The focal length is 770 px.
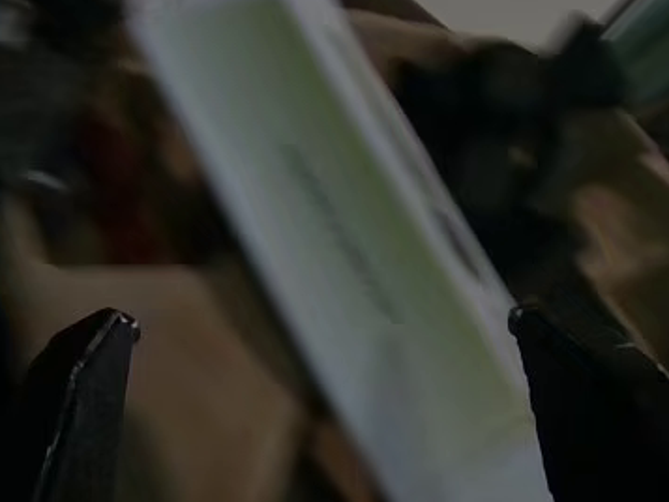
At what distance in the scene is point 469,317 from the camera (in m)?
0.188

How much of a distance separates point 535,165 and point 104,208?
0.174m

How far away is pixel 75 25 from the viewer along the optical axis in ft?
0.611

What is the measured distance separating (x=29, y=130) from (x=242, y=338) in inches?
2.71

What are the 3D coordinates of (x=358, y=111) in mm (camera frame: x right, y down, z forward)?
(6, -37, 200)

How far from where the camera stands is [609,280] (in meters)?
0.372

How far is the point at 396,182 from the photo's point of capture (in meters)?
0.196

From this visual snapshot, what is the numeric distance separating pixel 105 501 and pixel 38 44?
12.9 centimetres

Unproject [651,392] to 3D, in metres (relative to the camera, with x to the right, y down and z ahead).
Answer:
(0.033, 0.015, 0.084)

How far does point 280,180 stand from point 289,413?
0.193 ft

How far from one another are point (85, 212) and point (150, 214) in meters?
0.017

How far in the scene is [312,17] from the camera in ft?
0.665

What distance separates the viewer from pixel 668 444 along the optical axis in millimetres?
77

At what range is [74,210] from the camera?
17.4cm

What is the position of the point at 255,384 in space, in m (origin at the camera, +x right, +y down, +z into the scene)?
(-0.016, 0.028, 0.158)

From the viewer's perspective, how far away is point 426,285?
18.8 centimetres

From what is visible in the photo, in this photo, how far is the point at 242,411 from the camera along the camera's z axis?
150mm

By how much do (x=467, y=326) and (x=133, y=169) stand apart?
0.304ft
